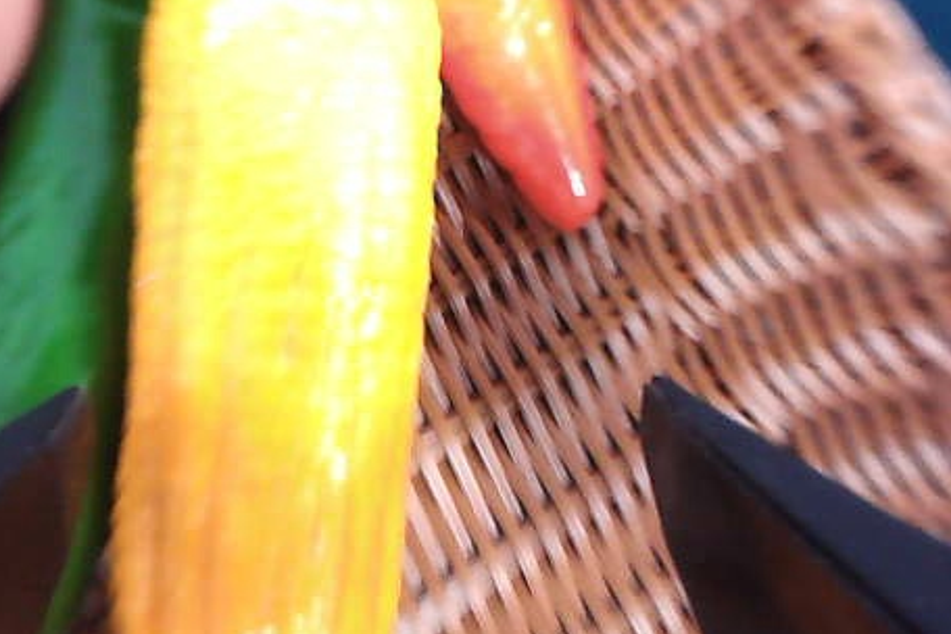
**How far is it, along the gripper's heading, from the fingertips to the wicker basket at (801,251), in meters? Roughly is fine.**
Approx. 0.04 meters

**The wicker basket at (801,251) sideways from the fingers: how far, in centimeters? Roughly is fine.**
Right 7 centimeters

